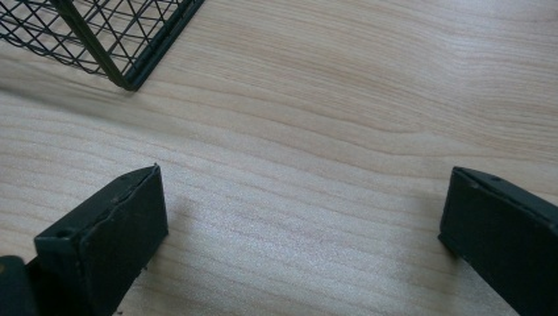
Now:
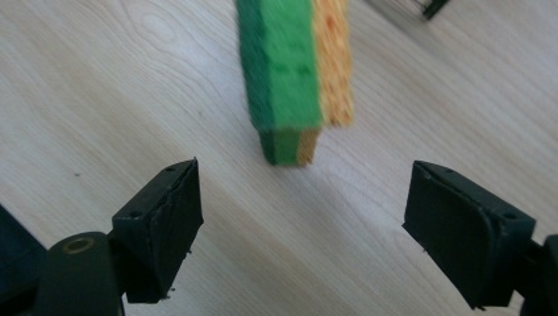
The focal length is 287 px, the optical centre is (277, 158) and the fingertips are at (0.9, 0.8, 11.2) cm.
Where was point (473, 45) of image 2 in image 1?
[223, 99]
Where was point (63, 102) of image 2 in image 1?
out of view
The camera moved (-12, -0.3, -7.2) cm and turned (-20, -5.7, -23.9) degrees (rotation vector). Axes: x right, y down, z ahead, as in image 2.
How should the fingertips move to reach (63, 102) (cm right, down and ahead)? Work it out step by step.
In image 1: out of view, so can't triangulate
Estimated depth ≈ 16.4 cm
Right of the camera ≈ -12.4 cm
Down from the camera ≈ -3.3 cm
Offset = (right, down, depth) - fingertips = (-12.4, -3.3, 16.4) - (0.9, 0.8, 11.2) = (-13.3, -4.1, 5.2) cm
Between the fingers? no
